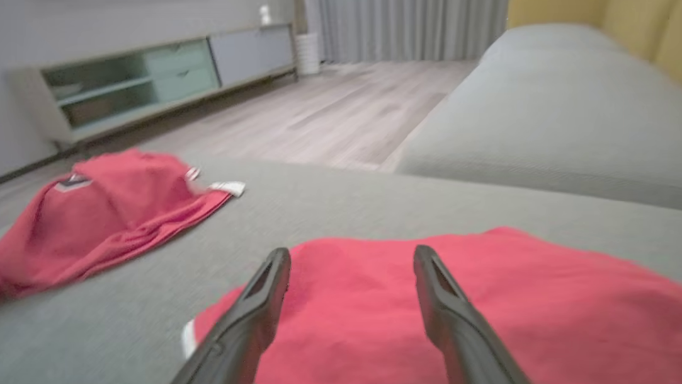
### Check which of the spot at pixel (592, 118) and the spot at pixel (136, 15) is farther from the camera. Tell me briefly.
It would be the spot at pixel (136, 15).

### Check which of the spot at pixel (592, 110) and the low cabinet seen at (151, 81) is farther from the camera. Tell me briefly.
It would be the low cabinet seen at (151, 81).

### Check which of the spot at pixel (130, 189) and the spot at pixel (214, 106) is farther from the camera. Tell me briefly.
It would be the spot at pixel (214, 106).

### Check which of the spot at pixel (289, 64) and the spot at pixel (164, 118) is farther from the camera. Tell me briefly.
It would be the spot at pixel (289, 64).

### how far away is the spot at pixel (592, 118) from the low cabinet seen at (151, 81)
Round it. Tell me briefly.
2.1 metres

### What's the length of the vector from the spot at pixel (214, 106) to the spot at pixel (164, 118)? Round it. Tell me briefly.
Approximately 0.4 metres.

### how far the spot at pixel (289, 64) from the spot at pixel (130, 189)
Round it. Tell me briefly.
Roughly 2.8 metres.

